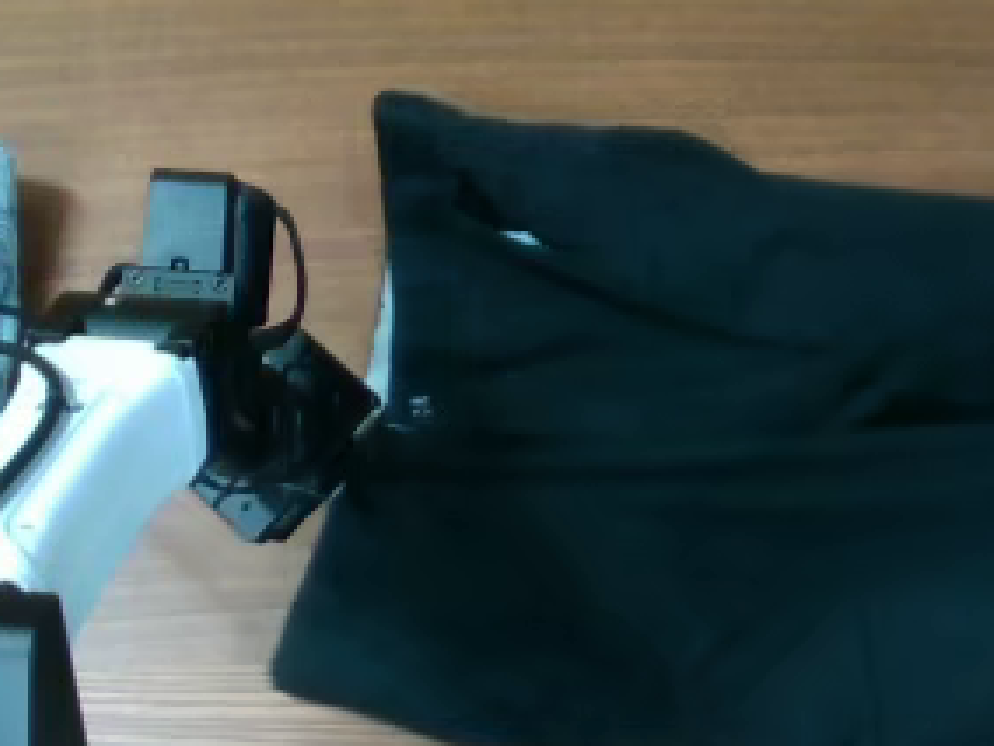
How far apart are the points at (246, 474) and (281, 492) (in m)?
0.04
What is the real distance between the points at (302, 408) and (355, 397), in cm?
3.1
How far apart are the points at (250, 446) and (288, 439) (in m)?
0.03
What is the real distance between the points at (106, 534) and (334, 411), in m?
0.27
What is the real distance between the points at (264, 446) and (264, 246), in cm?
9.6
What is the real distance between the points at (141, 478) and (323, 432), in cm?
22.5
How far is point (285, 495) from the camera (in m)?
0.82
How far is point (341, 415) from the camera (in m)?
0.82
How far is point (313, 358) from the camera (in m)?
0.82
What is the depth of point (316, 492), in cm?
83.1
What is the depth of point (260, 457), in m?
0.77
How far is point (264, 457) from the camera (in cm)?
77.4
